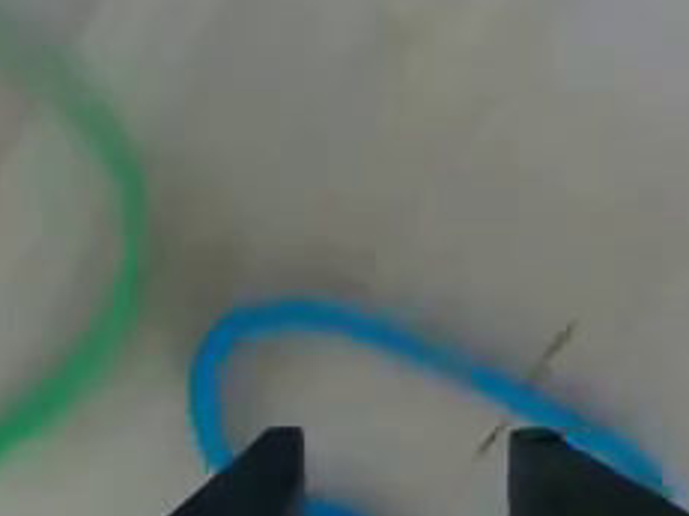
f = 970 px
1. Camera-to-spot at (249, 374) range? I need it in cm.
12.7 cm.
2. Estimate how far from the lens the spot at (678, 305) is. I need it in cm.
13.0 cm.
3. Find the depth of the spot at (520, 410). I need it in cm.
13.1 cm.
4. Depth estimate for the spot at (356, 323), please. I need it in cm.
12.7 cm.
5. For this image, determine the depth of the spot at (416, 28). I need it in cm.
12.0 cm.
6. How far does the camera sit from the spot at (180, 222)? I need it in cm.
12.2 cm.
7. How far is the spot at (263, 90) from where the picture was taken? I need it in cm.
12.0 cm.
